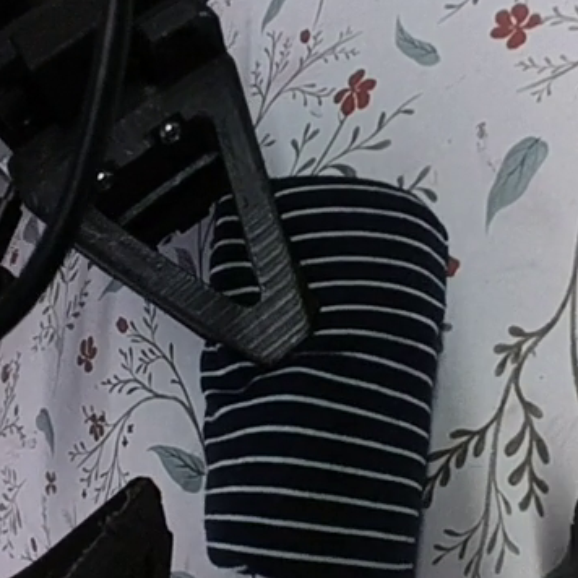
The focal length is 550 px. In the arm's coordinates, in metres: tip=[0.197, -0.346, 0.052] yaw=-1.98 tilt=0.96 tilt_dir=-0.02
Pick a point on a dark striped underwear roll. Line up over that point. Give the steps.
Dark striped underwear roll: at (317, 439)
Where the gripper would land: (460, 495)
Gap right in the picture ≈ -0.018 m
Gap up in the picture ≈ 0.015 m
Picture right, in the arm's axes = (cos(yaw), sin(yaw)) = (cos(-1.98), sin(-1.98)) = (-0.398, -0.917)
Picture up, in the arm's axes = (-sin(yaw), cos(yaw)) = (0.917, -0.398)
Move = gap right · picture right + gap up · picture up = -0.018 · (-0.398, -0.917) + 0.015 · (0.917, -0.398) = (0.021, 0.011) m
Target = tip + move = (0.197, -0.346) + (0.021, 0.011) = (0.218, -0.335) m
Length of the move = √(0.021² + 0.011²) = 0.024 m
Already lined up (within 0.02 m)? 0.024 ≥ 0.02, so no
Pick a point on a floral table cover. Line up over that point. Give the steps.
Floral table cover: at (458, 30)
Where the gripper would land: (460, 495)
Gap right in the picture ≈ 0.010 m
Gap up in the picture ≈ 0.150 m
Picture right, in the arm's axes = (cos(yaw), sin(yaw)) = (cos(-1.98), sin(-1.98)) = (-0.398, -0.917)
Picture up, in the arm's axes = (-sin(yaw), cos(yaw)) = (0.917, -0.398)
Move = gap right · picture right + gap up · picture up = 0.010 · (-0.398, -0.917) + 0.150 · (0.917, -0.398) = (0.134, -0.069) m
Target = tip + move = (0.197, -0.346) + (0.134, -0.069) = (0.331, -0.415) m
Length of the move = √(0.134² + (-0.069)²) = 0.151 m
Already lined up (within 0.02 m)? 0.151 ≥ 0.02, so no
